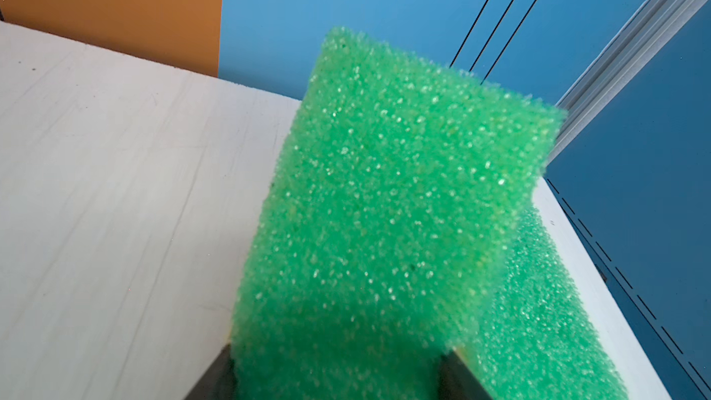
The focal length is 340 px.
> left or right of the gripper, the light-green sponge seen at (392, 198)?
The light-green sponge seen at (392, 198)? right.
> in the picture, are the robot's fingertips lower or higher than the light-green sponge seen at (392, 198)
The robot's fingertips are lower in the picture.
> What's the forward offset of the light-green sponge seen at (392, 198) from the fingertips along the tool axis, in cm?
That'd be 0.8 centimetres.
